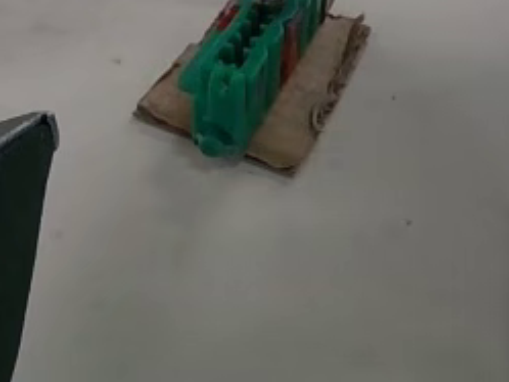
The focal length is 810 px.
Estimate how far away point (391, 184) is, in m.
0.121
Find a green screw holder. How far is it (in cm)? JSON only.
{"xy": [256, 41], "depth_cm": 12.0}
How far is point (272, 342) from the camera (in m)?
0.099
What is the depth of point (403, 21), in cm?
15.3
